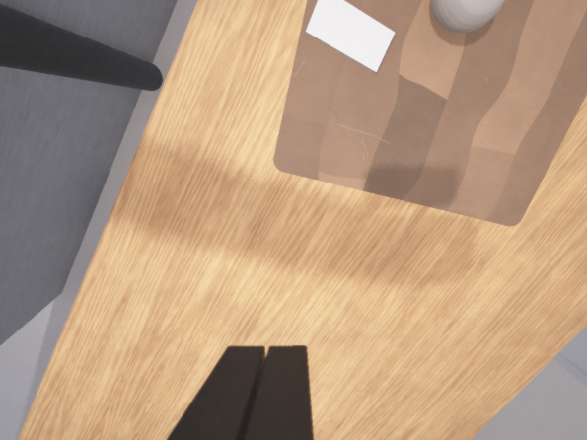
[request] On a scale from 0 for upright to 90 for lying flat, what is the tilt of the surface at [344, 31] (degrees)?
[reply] Approx. 90°.
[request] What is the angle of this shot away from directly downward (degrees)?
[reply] Approx. 20°.
